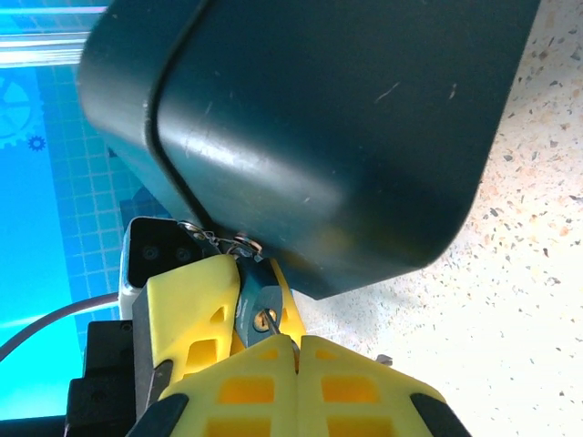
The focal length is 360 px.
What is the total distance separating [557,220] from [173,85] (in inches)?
5.72

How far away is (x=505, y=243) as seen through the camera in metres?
0.163

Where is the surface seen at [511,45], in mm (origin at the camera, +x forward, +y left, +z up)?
(65, -40, 33)

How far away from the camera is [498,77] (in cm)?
6.4

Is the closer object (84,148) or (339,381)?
(339,381)

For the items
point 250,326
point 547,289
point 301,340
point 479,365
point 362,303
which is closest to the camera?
point 301,340

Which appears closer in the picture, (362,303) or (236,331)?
(236,331)

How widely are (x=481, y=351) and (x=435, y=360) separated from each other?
5.0 cm

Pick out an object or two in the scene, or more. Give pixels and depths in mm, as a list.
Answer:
- tiny dark grey metal key [272, 325]: 115 mm
- small grey-blue padlock [254, 308]: 111 mm

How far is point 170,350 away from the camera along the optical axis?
0.369ft

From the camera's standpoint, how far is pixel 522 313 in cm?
16.0

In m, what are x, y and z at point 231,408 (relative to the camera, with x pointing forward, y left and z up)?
(0.060, 0.010, -0.032)

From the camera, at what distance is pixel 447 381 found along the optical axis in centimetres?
22.5

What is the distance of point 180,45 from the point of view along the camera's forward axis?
0.207 ft

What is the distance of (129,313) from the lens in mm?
192

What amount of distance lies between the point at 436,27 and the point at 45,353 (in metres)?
0.800

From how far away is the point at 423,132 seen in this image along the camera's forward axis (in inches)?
2.42

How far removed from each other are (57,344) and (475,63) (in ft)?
2.593
